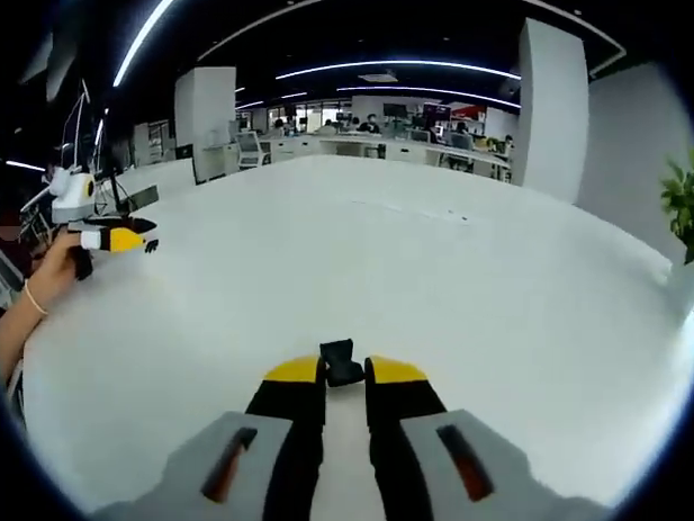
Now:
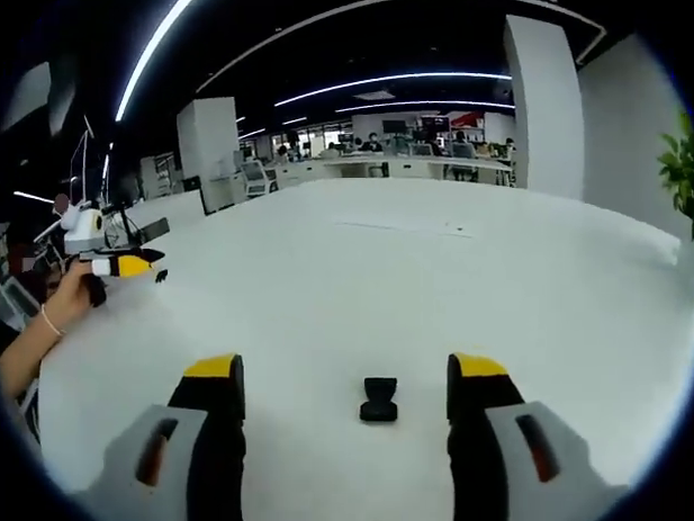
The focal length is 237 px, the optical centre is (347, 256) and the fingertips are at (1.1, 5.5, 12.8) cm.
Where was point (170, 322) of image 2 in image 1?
[159, 298]
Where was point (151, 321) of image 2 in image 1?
[138, 296]
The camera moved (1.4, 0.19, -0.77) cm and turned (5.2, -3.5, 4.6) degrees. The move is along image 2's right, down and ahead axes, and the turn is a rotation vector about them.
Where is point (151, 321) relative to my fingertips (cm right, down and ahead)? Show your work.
Same point in image 1: (138, 296)
Lens distortion: too large to triangulate
Depth: about 18.7 cm
Right of the camera: about -21.7 cm
Down from the camera: about 7.2 cm
Offset = (right, down, depth) - fingertips = (-21.7, 7.2, 18.7) - (1.1, 5.5, 12.8) = (-22.8, 1.7, 5.9) cm
Between the fingers? no
